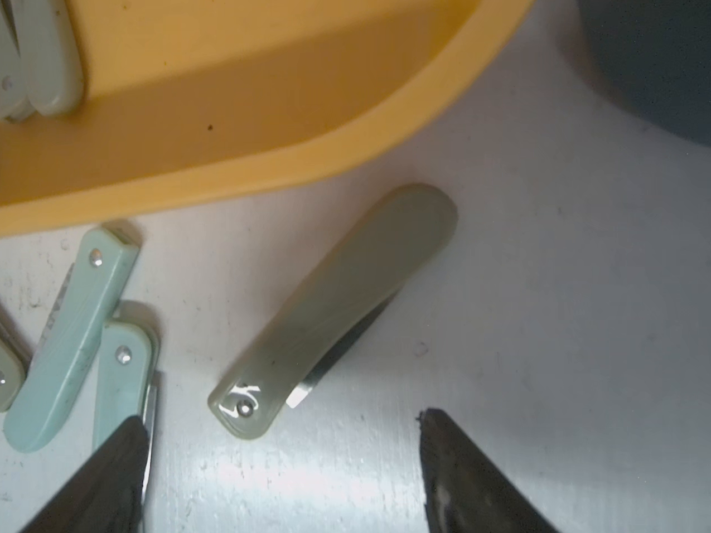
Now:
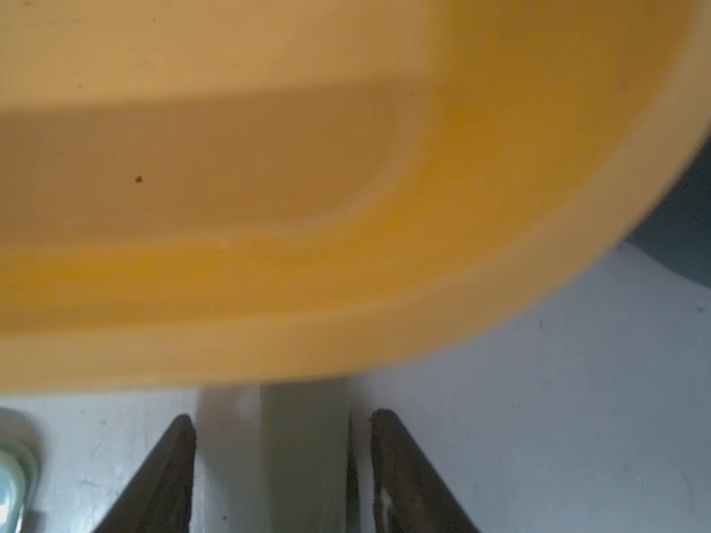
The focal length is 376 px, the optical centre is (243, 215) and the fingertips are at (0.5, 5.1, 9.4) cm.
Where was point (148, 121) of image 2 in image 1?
[214, 78]
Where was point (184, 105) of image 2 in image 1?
[240, 61]
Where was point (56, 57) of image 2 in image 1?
[145, 38]
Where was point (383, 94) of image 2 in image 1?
[403, 22]
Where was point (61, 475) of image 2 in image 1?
[173, 346]
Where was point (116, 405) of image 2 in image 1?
[206, 295]
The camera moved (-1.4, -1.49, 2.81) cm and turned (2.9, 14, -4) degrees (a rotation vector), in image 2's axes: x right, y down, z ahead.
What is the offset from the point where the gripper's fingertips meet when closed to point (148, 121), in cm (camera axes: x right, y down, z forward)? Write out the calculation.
In image 1: (214, 78)
Lens distortion: small, but non-square pixels can throw off triangulation
Estimated depth: about 10.2 cm
Right of the camera: about -2.6 cm
Down from the camera: about -2.4 cm
From the fingertips = (right, down, depth) - fingertips = (-2.6, -2.4, 10.2) - (0.5, 5.1, 9.4) = (-3.1, -7.5, 0.8) cm
Between the fingers? no
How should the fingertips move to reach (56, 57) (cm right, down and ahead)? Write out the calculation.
In image 1: (145, 38)
Lens distortion: small, but non-square pixels can throw off triangulation
Estimated depth: about 10.4 cm
Right of the camera: about -5.2 cm
Down from the camera: about -4.1 cm
From the fingertips = (right, down, depth) - fingertips = (-5.2, -4.1, 10.4) - (0.5, 5.1, 9.4) = (-5.7, -9.2, 1.0) cm
Between the fingers? no
